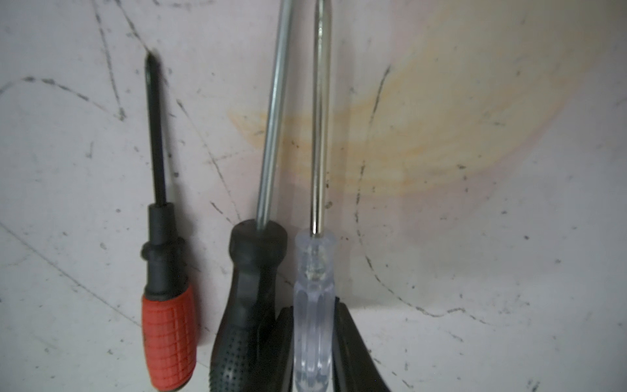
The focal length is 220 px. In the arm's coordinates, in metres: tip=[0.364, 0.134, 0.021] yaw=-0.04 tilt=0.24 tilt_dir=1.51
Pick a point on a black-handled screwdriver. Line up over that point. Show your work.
Black-handled screwdriver: pixel (246, 291)
Where the gripper would land: (311, 317)
Offset right in the image ≈ -0.023 m
Offset up in the image ≈ 0.021 m
Image right, in the arm's axes = (cos(yaw), sin(yaw)) = (cos(-0.04), sin(-0.04)) = (0.999, -0.040)
Image up, in the arm's axes = (-sin(yaw), cos(yaw)) = (0.040, 0.999)
Move = offset right * image right + offset up * image up = -0.023 * (0.999, -0.040) + 0.021 * (0.040, 0.999) = (-0.022, 0.022) m
New position = tip + move = (0.364, 0.134) + (-0.022, 0.022) = (0.342, 0.156) m
Length of the move = sqrt((-0.022)^2 + 0.022^2) = 0.031 m
Lined up to begin with (within 0.02 m)? 0.031 >= 0.02, so no
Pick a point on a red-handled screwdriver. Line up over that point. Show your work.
Red-handled screwdriver: pixel (169, 335)
Where the gripper would land: (311, 317)
Offset right in the image ≈ -0.055 m
Offset up in the image ≈ 0.001 m
Image right, in the arm's axes = (cos(yaw), sin(yaw)) = (cos(-0.04), sin(-0.04)) = (0.999, -0.040)
Image up, in the arm's axes = (-sin(yaw), cos(yaw)) = (0.040, 0.999)
Move = offset right * image right + offset up * image up = -0.055 * (0.999, -0.040) + 0.001 * (0.040, 0.999) = (-0.055, 0.003) m
New position = tip + move = (0.364, 0.134) + (-0.055, 0.003) = (0.309, 0.137) m
Length of the move = sqrt((-0.055)^2 + 0.003^2) = 0.055 m
Lined up to begin with (within 0.02 m)? 0.055 >= 0.02, so no
